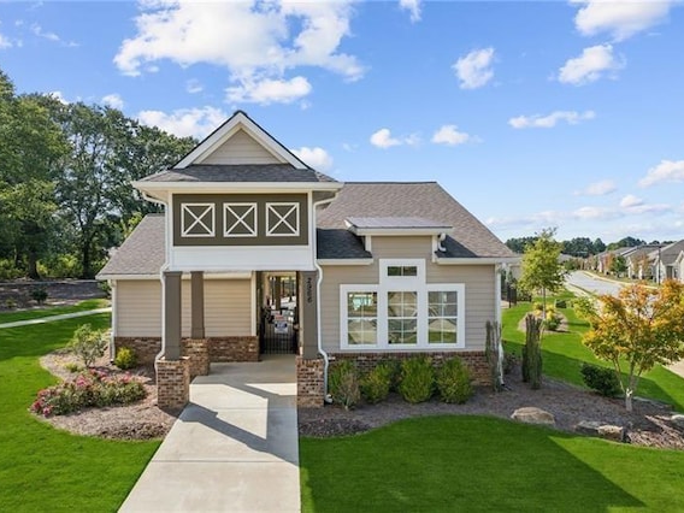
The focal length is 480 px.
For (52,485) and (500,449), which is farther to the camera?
(500,449)

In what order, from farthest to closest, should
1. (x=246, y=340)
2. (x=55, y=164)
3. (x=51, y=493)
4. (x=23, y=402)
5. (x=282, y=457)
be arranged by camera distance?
(x=55, y=164)
(x=246, y=340)
(x=23, y=402)
(x=282, y=457)
(x=51, y=493)

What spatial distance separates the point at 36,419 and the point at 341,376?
6.63 m

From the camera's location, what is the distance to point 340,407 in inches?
432

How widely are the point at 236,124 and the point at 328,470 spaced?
27.0ft

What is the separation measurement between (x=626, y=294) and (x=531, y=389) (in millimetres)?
3408

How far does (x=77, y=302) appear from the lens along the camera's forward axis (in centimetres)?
3011

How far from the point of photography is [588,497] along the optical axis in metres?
7.29

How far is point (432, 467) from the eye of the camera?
8146 mm

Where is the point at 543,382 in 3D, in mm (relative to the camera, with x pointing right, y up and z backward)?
(5733, -3579, -13659)

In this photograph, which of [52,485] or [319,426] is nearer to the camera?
[52,485]

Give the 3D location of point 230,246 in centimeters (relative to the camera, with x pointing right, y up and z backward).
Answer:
(-262, 24, -1117)

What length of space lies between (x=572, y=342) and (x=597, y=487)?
14.3 m

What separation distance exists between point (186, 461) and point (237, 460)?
894 mm

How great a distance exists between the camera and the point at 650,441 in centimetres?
964

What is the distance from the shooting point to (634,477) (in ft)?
26.2

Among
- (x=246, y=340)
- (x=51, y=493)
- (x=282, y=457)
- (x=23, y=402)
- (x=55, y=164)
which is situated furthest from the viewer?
(x=55, y=164)

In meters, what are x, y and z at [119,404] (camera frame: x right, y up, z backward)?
(-5.22, -3.46, -11.10)

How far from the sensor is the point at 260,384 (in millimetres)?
12690

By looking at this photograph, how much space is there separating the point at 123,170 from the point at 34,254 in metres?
14.7

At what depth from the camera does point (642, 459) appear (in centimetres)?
872

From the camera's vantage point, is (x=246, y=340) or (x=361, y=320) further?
(x=246, y=340)

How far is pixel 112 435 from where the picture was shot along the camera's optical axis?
9.26 m
